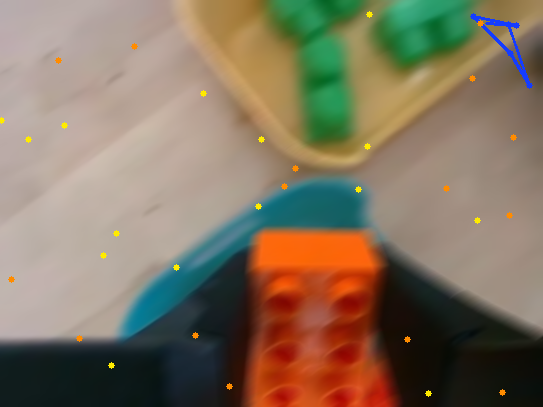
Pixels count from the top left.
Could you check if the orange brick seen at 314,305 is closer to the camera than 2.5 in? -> No.
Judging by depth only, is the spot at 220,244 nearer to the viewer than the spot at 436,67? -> Yes.
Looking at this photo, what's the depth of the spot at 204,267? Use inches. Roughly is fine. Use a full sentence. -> The distance between the lens and the spot at 204,267 is 7 in.
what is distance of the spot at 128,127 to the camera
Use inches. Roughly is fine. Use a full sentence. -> From the viewpoint of this photo, the spot at 128,127 is 11 in away.
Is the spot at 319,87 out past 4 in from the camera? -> Yes.
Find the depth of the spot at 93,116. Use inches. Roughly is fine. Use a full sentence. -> From the viewpoint of this photo, the spot at 93,116 is 11 in away.
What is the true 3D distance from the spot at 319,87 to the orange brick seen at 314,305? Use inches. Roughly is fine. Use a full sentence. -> The vector from the spot at 319,87 to the orange brick seen at 314,305 has a length of 7 in.
